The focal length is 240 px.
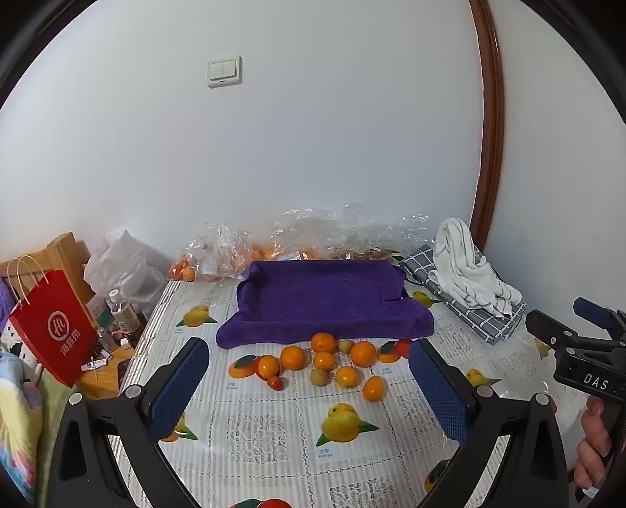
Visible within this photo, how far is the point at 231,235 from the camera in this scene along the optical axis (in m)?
0.56

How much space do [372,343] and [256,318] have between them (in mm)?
211

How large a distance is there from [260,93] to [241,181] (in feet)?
0.79

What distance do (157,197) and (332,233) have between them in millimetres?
514

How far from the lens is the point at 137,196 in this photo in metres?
0.56

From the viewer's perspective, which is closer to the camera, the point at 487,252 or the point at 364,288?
the point at 364,288

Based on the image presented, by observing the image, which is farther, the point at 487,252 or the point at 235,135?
the point at 487,252

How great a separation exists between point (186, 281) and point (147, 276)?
0.16m

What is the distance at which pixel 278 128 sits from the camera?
0.52 meters

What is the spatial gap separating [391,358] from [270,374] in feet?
0.66

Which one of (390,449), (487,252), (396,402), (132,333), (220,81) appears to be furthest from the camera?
(487,252)

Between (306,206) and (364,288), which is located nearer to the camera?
(364,288)

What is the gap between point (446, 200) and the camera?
2.151 feet

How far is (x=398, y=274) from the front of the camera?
575 millimetres

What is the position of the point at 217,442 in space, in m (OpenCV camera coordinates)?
(-0.122, 0.227, 0.242)

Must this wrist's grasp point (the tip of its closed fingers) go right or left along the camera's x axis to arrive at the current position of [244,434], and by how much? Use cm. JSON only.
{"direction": "left", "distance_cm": 8.6}

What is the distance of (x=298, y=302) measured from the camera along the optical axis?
0.49 m

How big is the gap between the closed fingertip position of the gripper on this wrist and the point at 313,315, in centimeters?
33.4

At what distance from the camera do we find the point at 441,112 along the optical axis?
508 mm

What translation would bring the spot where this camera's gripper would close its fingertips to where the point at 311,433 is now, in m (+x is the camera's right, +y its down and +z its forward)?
(0.003, 0.180, 0.135)

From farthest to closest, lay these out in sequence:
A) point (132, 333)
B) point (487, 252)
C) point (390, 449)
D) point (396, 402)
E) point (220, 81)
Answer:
point (487, 252) > point (132, 333) > point (220, 81) > point (396, 402) > point (390, 449)

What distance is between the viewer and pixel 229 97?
0.46 m

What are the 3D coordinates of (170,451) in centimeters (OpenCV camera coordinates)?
(-18.7, 24.3, 21.5)

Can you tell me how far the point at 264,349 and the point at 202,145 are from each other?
517 millimetres

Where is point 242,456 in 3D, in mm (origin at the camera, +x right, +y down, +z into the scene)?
(-85, 235, 230)

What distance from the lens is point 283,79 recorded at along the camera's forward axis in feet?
1.48

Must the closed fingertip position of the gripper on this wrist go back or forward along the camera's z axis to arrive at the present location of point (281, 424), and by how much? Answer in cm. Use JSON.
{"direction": "forward", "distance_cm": 14.6}
